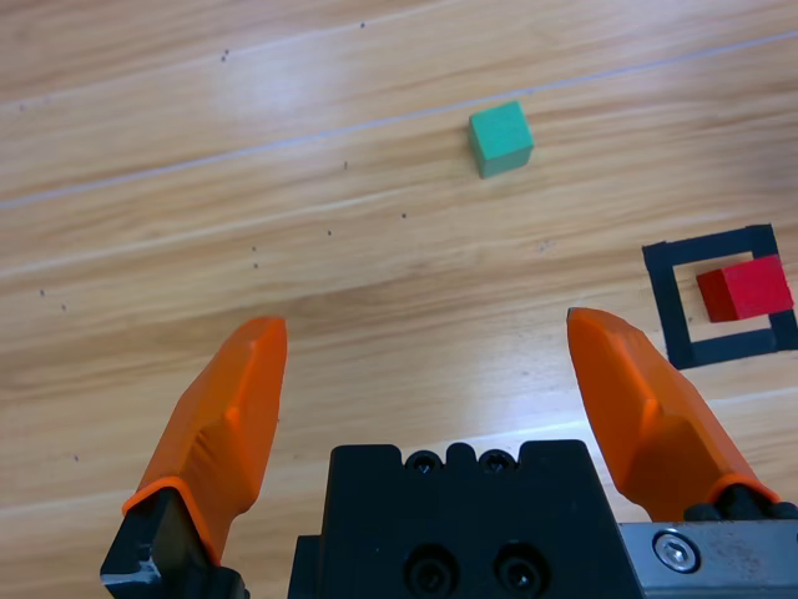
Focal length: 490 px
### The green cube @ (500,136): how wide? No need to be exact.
~4 cm

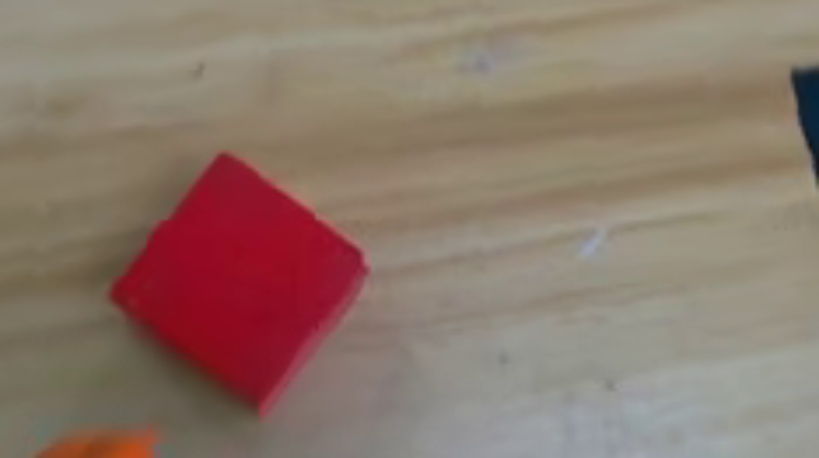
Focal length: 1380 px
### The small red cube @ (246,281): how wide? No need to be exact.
~4 cm

